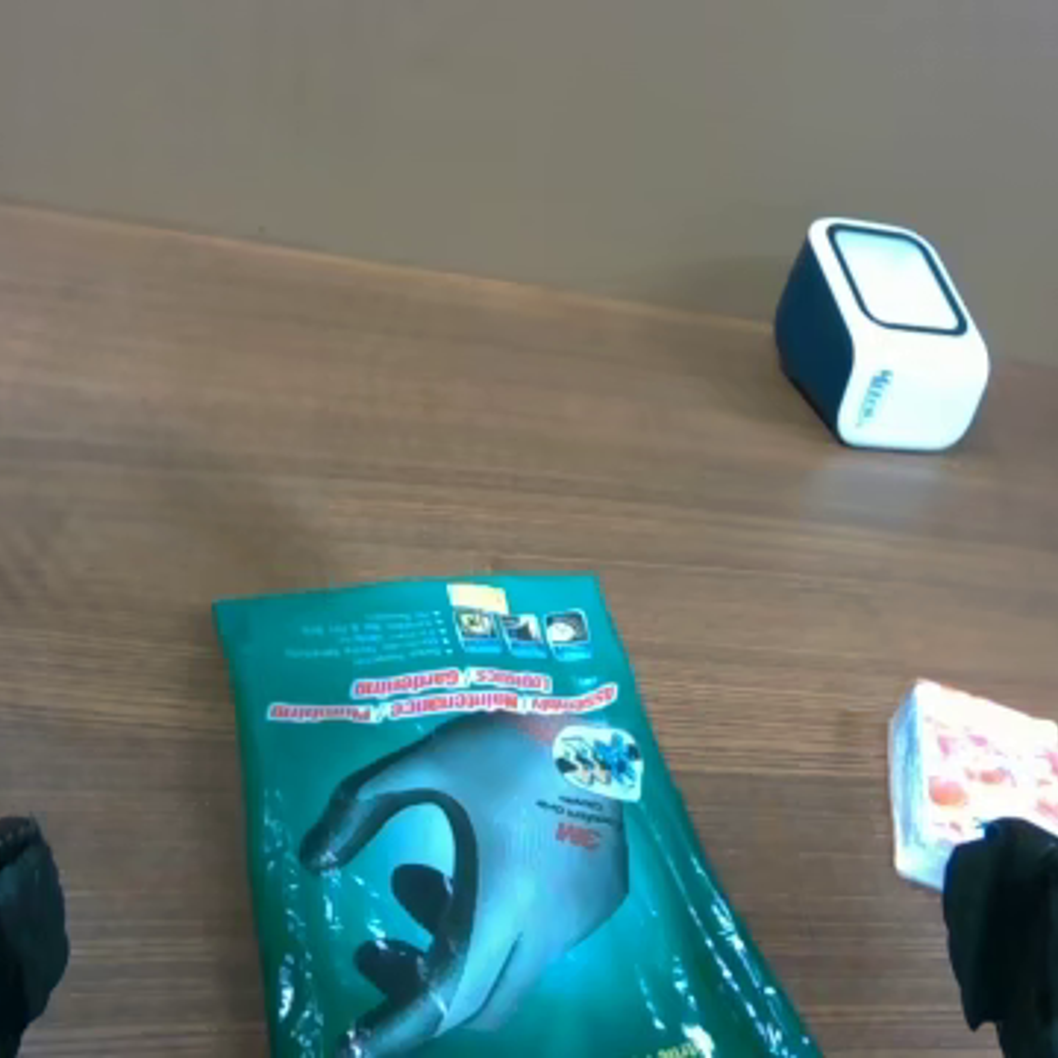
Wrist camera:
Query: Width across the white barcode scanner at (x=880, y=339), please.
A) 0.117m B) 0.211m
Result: A) 0.117m
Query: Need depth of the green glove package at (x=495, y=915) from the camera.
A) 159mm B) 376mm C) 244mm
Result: C) 244mm
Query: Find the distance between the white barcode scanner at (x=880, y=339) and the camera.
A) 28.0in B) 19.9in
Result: B) 19.9in
